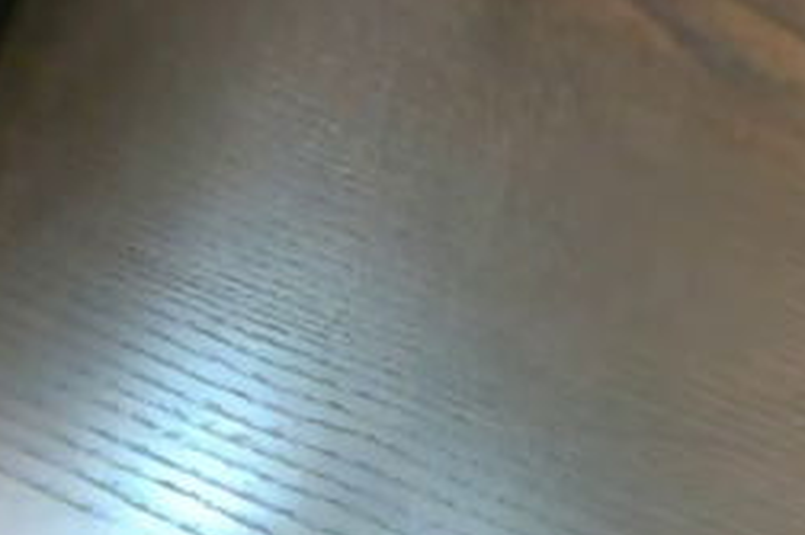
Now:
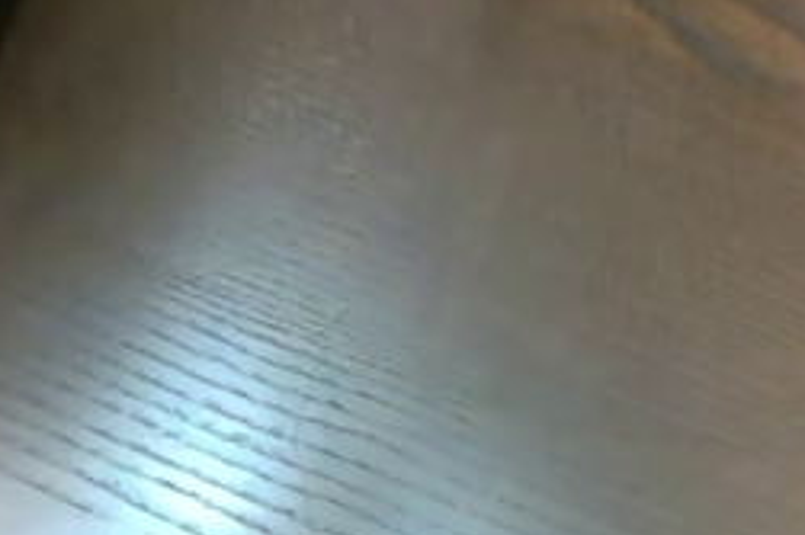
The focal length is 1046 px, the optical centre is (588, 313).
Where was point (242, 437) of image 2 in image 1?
[241, 437]
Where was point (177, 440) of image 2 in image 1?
[177, 440]
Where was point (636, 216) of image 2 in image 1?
[636, 216]
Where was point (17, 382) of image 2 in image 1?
[16, 383]
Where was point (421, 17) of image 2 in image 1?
[421, 17]
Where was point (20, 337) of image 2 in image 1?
[19, 338]
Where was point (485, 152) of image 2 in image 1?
[485, 152]
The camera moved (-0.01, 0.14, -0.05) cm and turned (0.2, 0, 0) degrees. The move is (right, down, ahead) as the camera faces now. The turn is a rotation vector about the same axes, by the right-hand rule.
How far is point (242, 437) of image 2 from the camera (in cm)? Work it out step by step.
In image 1: (241, 437)
Lens distortion: small
Corrected for the turn = (241, 437) rotated by (-0.2, 0, 0) degrees = (241, 441)
Shift in y = 441 - 437 = 4 px, too small to triangulate
Depth ≈ 29.4 cm
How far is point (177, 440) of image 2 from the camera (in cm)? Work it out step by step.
In image 1: (177, 440)
Lens distortion: small
Corrected for the turn = (177, 440) rotated by (-0.2, 0, 0) degrees = (177, 444)
Shift in y = 444 - 440 = 4 px, too small to triangulate
Depth ≈ 29.2 cm
